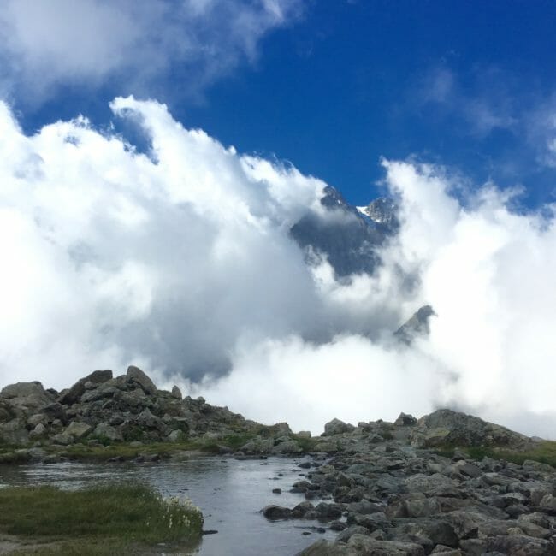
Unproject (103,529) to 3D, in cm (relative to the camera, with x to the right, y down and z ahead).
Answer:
(-793, 1144, 2520)

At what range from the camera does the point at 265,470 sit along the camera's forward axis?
5591cm

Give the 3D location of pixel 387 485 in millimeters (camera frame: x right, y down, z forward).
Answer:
(7817, 14751, 39344)

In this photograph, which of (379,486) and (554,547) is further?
(379,486)

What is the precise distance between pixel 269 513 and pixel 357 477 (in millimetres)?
13739

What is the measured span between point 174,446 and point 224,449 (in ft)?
21.8

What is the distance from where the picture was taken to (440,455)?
65.2 metres

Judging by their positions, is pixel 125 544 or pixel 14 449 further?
pixel 14 449

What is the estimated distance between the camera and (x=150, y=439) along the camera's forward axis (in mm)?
78688

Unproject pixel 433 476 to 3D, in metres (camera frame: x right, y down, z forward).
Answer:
(10.87, 13.92, 38.72)

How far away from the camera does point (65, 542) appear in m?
22.7

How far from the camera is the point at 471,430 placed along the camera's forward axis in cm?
7650

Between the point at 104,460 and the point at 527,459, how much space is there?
46.8 meters

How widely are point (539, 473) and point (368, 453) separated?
1958cm

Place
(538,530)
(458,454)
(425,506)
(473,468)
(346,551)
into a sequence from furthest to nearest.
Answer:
1. (458,454)
2. (473,468)
3. (425,506)
4. (538,530)
5. (346,551)

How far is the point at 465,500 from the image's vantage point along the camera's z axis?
3109 cm

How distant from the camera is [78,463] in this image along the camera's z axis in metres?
60.8

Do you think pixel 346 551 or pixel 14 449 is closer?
pixel 346 551

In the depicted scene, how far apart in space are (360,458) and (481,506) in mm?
29742

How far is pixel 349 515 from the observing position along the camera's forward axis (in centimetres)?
2989

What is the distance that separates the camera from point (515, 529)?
81.0 feet

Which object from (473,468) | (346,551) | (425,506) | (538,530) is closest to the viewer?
(346,551)

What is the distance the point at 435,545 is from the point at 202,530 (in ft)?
36.5
